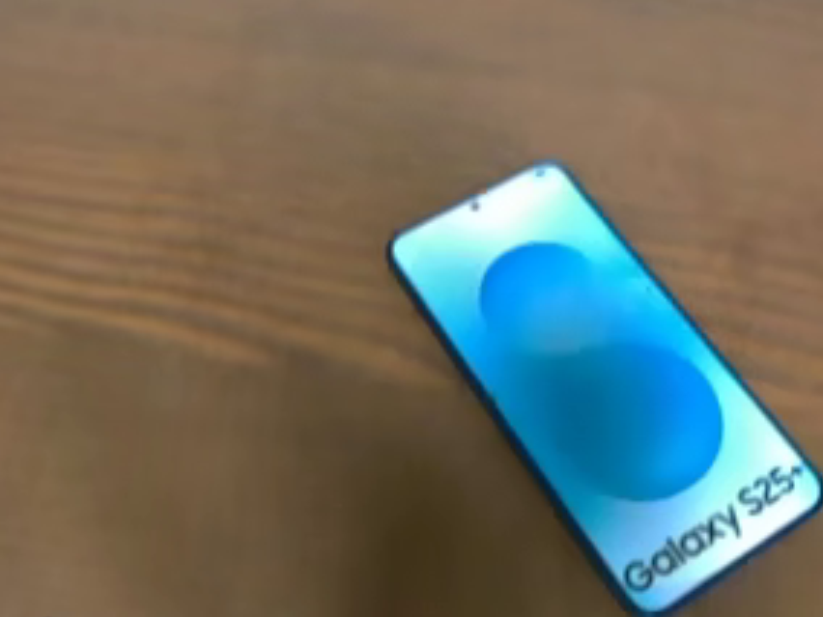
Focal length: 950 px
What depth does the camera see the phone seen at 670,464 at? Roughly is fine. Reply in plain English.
292 mm or so.

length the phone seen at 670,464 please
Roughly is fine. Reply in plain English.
Around 153 mm long.

